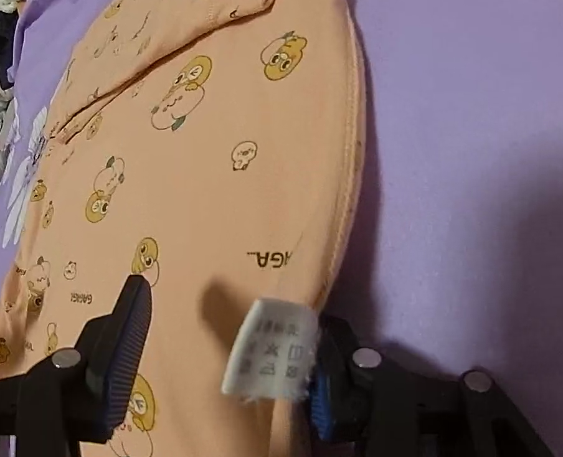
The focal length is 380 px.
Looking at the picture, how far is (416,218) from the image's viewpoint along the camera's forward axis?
0.321ft

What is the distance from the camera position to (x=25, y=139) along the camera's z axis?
502 mm

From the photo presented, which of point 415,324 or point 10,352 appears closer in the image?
point 415,324

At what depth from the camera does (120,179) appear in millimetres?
212

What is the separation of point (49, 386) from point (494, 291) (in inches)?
3.96

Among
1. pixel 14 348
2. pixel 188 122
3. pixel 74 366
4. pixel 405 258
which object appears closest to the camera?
pixel 74 366

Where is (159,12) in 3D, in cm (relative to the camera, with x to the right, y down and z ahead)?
(-9.0, -16.5, 24.8)

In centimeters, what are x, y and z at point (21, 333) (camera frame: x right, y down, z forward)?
(-21.1, 9.4, 25.7)

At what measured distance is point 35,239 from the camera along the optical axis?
294 millimetres

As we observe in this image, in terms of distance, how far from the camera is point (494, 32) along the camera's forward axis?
0.09m

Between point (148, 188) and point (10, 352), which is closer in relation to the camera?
point (148, 188)

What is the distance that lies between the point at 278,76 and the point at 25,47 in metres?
0.65

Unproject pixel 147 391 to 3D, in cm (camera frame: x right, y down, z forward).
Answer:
(-5.3, 6.9, 14.3)

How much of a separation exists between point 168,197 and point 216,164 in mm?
33

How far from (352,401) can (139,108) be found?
21.0 cm

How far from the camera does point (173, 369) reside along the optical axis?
0.14m

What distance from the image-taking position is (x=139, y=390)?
14.6 centimetres

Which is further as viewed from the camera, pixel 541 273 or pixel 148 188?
pixel 148 188

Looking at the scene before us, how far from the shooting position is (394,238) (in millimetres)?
101

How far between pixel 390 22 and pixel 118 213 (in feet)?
0.56

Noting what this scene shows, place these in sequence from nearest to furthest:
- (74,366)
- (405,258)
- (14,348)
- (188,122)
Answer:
1. (74,366)
2. (405,258)
3. (188,122)
4. (14,348)

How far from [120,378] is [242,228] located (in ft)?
0.23

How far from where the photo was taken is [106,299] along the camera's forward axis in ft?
0.60
